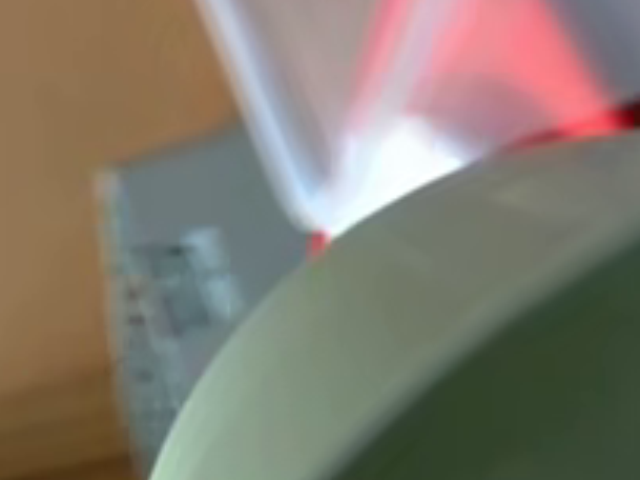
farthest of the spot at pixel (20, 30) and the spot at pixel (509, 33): The spot at pixel (20, 30)
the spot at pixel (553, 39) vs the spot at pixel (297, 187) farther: The spot at pixel (553, 39)
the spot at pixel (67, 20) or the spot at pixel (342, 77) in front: The spot at pixel (342, 77)
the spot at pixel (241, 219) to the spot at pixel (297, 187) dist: 37.5 centimeters
